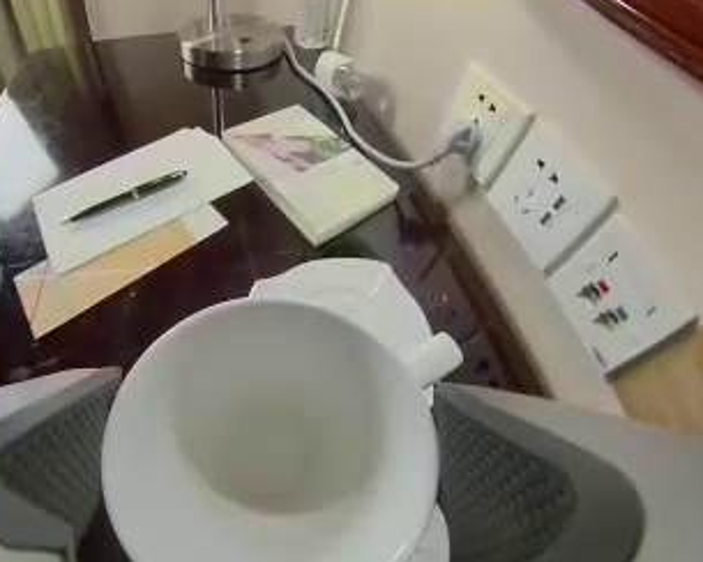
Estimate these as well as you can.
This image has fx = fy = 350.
If you measured from the camera, how much farther would the white saucer located at (342, 295) be than the cup located at (261, 461)?
a) 0.379 m
b) 0.176 m
b
Which is nearer to the camera, would you say: the spot at pixel (169, 245) or the spot at pixel (28, 58)?
a) the spot at pixel (28, 58)
b) the spot at pixel (169, 245)
b
In terms of distance from the camera, by what margin does the spot at pixel (441, 42) exceed the spot at pixel (464, 468)?
a) 0.225 m
b) 0.370 m
c) 0.608 m
a
What's the range from the camera to the spot at pixel (270, 201)?
a) 0.229 m
b) 0.329 m
b
Estimate the camera's range to the spot at pixel (326, 56).
a) 0.422 m
b) 0.839 m
c) 3.324 m
d) 1.670 m
a
